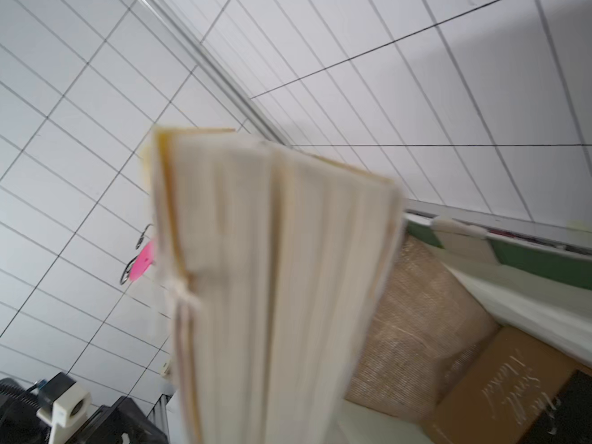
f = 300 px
the point at (408, 320) z-depth = 31.9 cm
camera range gap the point at (151, 120) over the point at (407, 324) = 35.3 cm
camera range to the point at (9, 28) = 51.3 cm
depth at the point at (546, 52) = 28.5 cm
the point at (387, 134) depth estimate = 52.2 cm
